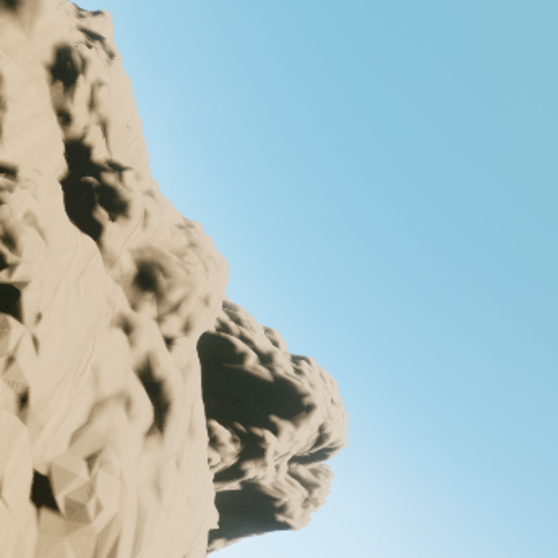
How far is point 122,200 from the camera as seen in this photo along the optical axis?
3080 centimetres

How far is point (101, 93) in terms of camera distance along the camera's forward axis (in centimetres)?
3349

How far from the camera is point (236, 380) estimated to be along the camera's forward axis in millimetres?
42666

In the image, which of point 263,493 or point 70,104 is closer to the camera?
point 70,104

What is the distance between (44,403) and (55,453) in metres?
1.92

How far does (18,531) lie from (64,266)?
445 inches

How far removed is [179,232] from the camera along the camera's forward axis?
114ft

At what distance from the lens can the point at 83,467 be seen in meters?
18.4

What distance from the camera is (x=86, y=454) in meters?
18.9

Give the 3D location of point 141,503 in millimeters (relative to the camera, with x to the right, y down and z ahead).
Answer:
(-5702, 9206, 19923)

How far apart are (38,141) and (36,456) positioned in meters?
17.2

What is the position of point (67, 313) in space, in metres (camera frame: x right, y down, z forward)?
(-9.01, 1.50, 20.71)

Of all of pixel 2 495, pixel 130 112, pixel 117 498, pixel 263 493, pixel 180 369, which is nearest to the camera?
pixel 2 495

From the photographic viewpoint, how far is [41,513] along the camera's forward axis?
54.0 ft

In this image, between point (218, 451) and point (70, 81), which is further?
point (218, 451)

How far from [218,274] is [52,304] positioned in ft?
53.3

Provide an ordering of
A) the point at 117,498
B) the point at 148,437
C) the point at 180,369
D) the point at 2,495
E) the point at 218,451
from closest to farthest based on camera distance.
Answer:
the point at 2,495 < the point at 117,498 < the point at 148,437 < the point at 180,369 < the point at 218,451

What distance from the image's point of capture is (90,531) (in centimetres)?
1745

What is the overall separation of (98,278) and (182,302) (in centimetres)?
605

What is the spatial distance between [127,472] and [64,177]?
17.5 m

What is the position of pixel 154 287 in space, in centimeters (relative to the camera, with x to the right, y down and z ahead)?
(-751, 61, 2980)

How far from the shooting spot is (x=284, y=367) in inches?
1843

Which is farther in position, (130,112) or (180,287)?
(130,112)
